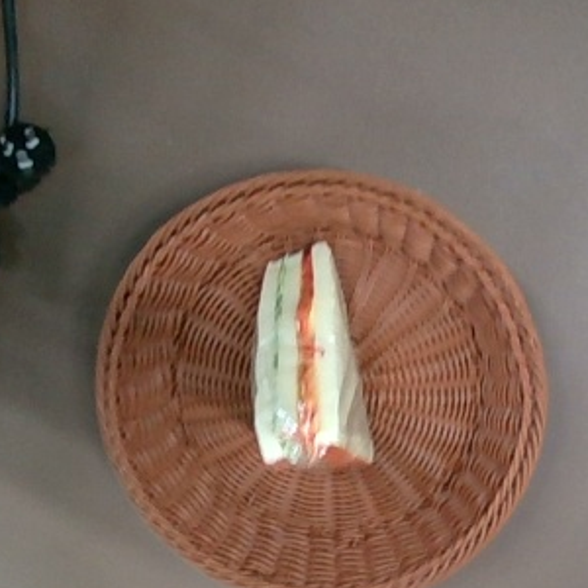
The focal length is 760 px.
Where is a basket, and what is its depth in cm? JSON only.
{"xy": [349, 538], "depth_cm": 55.8}
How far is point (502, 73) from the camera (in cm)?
48.7
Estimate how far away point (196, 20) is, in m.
0.49
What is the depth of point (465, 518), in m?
0.52
